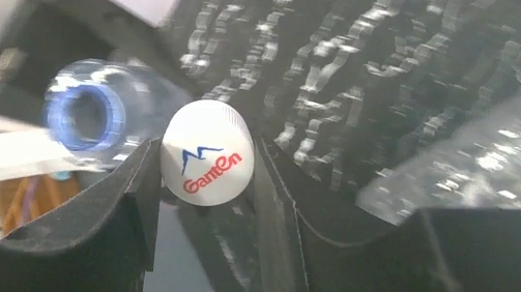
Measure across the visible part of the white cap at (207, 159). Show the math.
Physical span ≈ 3.3 cm
Endpoints: (207, 99), (207, 205)
Apparent span = 205 - 99 = 106 px
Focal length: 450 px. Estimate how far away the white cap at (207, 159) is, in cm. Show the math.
Distance = focal length * physical span / apparent span = 450 * 3.3 / 106 = 14.0 cm
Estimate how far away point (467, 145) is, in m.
0.371
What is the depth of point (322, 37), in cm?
52.0
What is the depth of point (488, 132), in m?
0.361
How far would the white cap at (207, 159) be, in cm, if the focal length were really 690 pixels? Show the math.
Distance = focal length * physical span / apparent span = 690 * 3.3 / 106 = 21.5 cm
